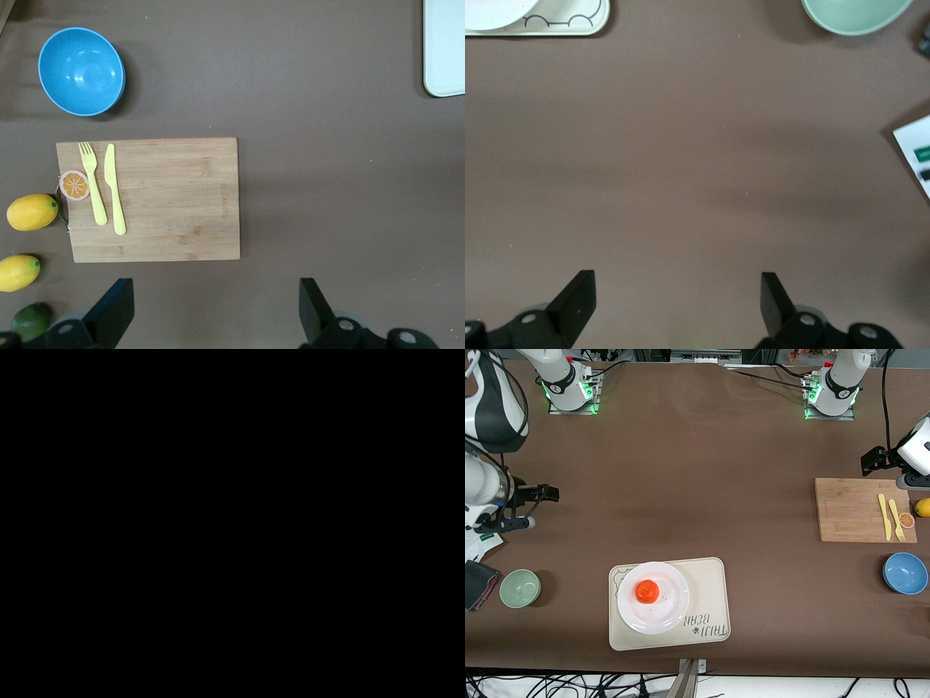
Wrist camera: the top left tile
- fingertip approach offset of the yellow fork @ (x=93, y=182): 35.8 cm.
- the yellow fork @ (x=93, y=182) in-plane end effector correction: 25.3 cm left and 2.1 cm up.
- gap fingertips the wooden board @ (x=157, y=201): 39.3 cm.
